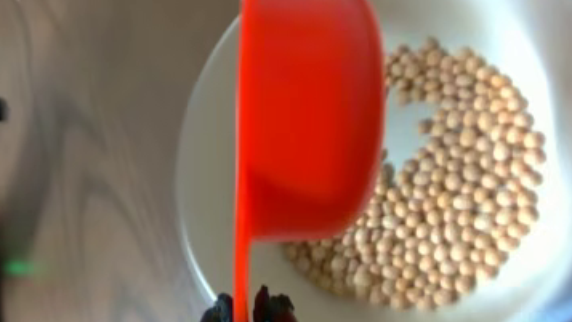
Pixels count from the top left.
| the point at 69,80 depth from viewpoint (mm) | 499 |
| the point at 140,229 depth estimate (mm) | 393 |
| depth at the point at 515,92 (mm) | 226 |
| the point at 417,12 depth (mm) | 246 |
| the point at 443,169 camera range (mm) | 232 |
| more distant of the point at 319,164 / the point at 85,314 | point at 85,314 |
| the point at 443,169 distance from the point at 515,92 (mm) | 43 |
